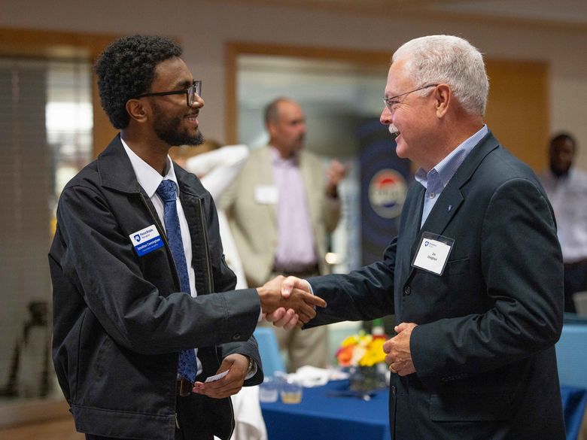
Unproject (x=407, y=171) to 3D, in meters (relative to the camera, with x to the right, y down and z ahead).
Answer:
(1.17, -0.49, 8.69)

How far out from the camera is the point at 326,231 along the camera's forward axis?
571cm

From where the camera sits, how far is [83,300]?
75.5 inches

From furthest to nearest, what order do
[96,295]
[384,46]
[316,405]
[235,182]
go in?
1. [384,46]
2. [235,182]
3. [316,405]
4. [96,295]

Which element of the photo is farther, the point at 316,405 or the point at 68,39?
the point at 68,39

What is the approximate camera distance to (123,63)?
1.98 m

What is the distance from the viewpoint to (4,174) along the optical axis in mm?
5723

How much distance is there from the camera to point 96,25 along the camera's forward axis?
584cm

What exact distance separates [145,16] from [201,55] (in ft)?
1.64

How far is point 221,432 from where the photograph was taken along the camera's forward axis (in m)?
2.09

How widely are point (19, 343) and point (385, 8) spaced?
3.85m

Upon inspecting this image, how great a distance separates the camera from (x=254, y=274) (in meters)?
5.29

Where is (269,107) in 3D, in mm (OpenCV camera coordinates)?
(-158, -747, 5656)

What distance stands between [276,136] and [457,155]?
367 cm

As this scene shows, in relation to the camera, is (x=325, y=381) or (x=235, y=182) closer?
(x=325, y=381)

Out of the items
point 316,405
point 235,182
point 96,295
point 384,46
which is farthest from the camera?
point 384,46

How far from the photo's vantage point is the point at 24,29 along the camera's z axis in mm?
5570

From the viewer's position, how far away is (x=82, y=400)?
73.2 inches

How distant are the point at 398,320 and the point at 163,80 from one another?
2.69 ft

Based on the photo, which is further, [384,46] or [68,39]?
[384,46]

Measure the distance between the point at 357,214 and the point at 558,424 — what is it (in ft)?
22.5

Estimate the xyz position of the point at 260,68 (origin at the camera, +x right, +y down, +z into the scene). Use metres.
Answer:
(-0.28, -1.28, 7.14)

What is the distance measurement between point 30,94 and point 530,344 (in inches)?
186
